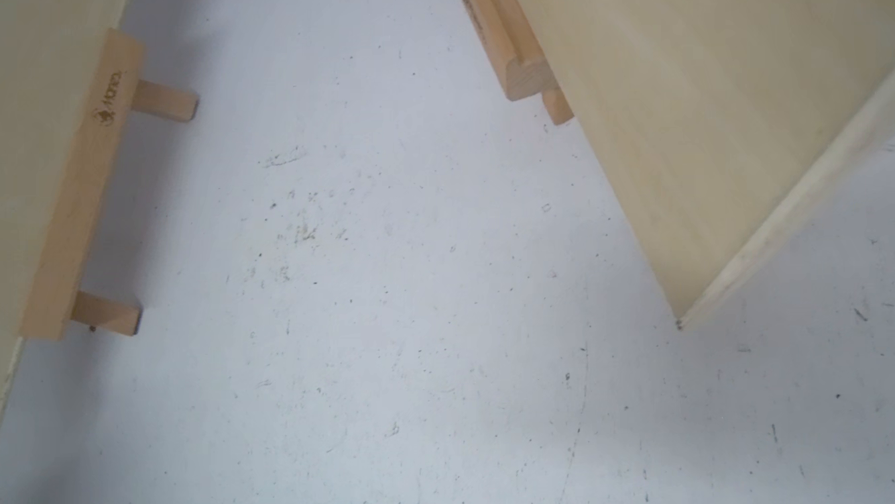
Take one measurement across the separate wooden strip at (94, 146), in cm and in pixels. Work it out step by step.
Physical size ≈ 19.8 cm
Edges: (40, 338), (127, 34)
Size in the image = √((127 - 40)² + (338 - 34)²) = 316 px
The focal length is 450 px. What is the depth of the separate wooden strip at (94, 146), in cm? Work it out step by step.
Depth = focal length × physical size / size in the image = 450 × 19.8 / 316 = 28.2 cm
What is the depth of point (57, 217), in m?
0.289
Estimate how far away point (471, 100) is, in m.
0.255
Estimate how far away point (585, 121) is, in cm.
16.0
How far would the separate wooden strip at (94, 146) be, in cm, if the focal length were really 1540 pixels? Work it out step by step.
Depth = focal length × physical size / size in the image = 1540 × 19.8 / 316 = 96.5 cm
